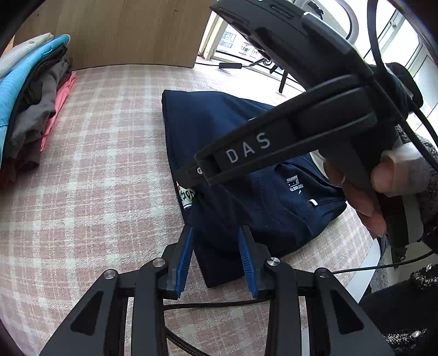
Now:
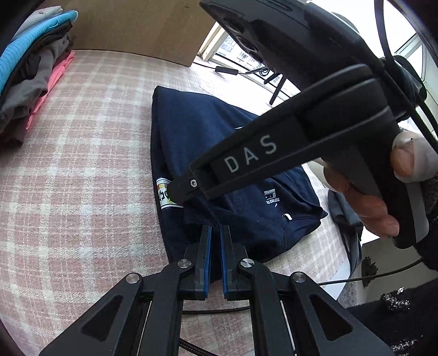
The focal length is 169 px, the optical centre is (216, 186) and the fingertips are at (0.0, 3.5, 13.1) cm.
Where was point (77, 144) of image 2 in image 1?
[93, 157]
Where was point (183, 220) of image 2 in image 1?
[205, 218]
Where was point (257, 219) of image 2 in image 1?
[281, 207]
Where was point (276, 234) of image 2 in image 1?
[301, 220]
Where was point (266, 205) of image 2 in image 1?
[290, 193]
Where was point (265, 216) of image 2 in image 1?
[289, 205]
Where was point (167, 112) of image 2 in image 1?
[176, 114]
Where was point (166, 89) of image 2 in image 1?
[173, 92]
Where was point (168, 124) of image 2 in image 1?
[178, 125]
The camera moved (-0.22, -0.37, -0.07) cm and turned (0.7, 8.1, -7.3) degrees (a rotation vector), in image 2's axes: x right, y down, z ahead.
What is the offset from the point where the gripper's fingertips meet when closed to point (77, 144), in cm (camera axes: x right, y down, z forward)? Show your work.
Same point in image 1: (93, 157)
Lens distortion: too large to triangulate
Depth ~ 12.1 cm
Right of the camera ~ -13.9 cm
Down from the camera ~ -4.2 cm
From the fingertips = (right, down, depth) - fingertips = (-13.9, -4.2, 12.1) - (0.0, 3.5, 13.1) = (-13.9, -7.7, -1.0) cm
Would closing now pinch that exact spot? no
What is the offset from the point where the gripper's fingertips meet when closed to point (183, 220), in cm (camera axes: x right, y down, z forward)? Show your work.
Same point in image 1: (205, 218)
Lens distortion: small
With the camera's turn undone = (205, 218) rotated by (-0.7, -8.1, 7.3) degrees = (176, 218)
Disparity in x = 176 - 183 = -7 px, too small to triangulate
Depth ~ 13.6 cm
Right of the camera ~ -2.8 cm
Down from the camera ~ 2.8 cm
From the fingertips = (right, down, depth) - fingertips = (-2.8, 2.8, 13.6) - (0.0, 3.5, 13.1) = (-2.8, -0.7, 0.5) cm
Would closing now pinch that exact spot? maybe
